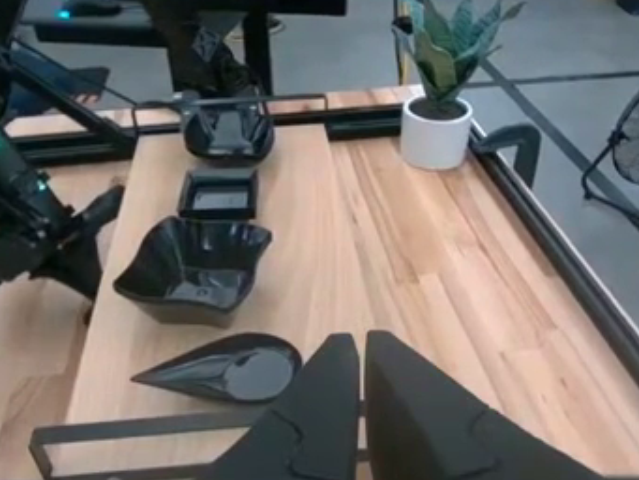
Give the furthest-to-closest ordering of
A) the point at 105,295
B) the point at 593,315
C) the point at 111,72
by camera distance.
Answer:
1. the point at 111,72
2. the point at 593,315
3. the point at 105,295

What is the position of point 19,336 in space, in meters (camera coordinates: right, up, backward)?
(-0.307, -0.099, -0.609)

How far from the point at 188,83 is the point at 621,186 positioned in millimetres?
2063

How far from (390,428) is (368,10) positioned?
4.021 metres

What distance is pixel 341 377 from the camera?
0.083 m

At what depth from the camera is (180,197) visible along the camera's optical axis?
501mm

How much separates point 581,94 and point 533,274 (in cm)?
272.0

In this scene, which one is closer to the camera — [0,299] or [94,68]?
[0,299]

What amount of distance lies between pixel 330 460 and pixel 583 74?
3.609 m

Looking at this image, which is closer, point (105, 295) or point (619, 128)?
point (105, 295)

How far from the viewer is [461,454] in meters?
0.064

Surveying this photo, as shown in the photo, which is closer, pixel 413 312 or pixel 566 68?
pixel 413 312

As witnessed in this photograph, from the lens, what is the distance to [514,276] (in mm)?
678

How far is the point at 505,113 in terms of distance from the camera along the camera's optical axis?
291.4 centimetres

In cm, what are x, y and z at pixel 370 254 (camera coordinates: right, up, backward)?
(5.8, -1.7, -71.1)

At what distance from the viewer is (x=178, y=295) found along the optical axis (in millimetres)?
391

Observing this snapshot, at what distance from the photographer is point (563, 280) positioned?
0.671 meters

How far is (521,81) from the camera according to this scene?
3192 millimetres

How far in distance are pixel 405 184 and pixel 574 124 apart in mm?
2280

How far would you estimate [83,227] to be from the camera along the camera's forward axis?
57.5 cm

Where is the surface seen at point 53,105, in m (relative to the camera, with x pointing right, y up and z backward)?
(-0.370, 0.186, -0.834)

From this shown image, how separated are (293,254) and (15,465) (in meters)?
0.292

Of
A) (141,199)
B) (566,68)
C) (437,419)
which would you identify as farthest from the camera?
(566,68)
